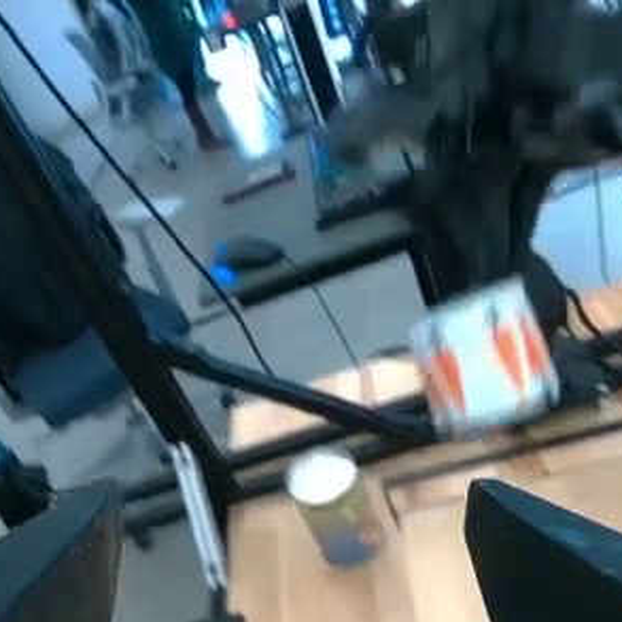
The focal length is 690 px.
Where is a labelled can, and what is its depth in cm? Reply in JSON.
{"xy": [325, 489], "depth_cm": 62.9}
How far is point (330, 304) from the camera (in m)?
2.661
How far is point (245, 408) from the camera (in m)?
0.929
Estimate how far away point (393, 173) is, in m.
1.046
